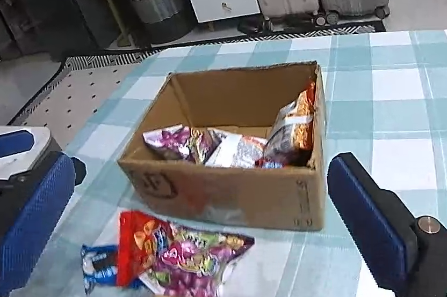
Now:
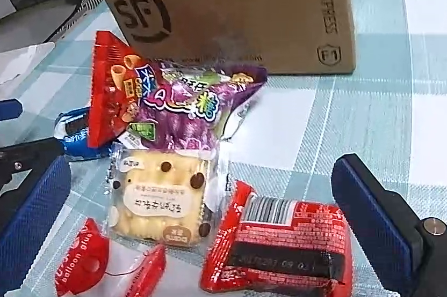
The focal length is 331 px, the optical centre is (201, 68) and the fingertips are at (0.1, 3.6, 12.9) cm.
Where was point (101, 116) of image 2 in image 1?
[127, 267]
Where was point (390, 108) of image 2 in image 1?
[346, 262]
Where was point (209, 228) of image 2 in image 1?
out of view
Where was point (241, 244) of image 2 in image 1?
out of view
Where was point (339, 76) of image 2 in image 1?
[310, 232]
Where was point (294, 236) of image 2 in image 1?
out of view
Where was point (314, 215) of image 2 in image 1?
out of view
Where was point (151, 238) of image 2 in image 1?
out of view
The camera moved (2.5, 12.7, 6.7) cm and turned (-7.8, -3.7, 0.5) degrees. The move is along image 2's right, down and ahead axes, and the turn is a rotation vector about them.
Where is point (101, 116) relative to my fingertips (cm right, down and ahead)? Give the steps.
In image 1: (127, 267)
Lens distortion: too large to triangulate
Estimated depth: about 25.8 cm
Right of the camera: about -8.1 cm
Down from the camera: about 3.9 cm
From the fingertips = (right, down, depth) - fingertips = (-8.1, 3.9, 25.8) - (0.1, 3.6, 12.9) = (-8.2, 0.3, 12.9) cm
Between the fingers? no
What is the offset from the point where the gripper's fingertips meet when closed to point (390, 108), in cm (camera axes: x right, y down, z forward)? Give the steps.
In image 1: (346, 262)
Lens distortion: too large to triangulate
Estimated depth: about 21.7 cm
Right of the camera: about 14.1 cm
Down from the camera: about 3.0 cm
From the fingertips = (right, down, depth) - fingertips = (14.1, 3.0, 21.7) - (0.1, 3.6, 12.9) = (14.0, -0.6, 8.8) cm
Between the fingers? no
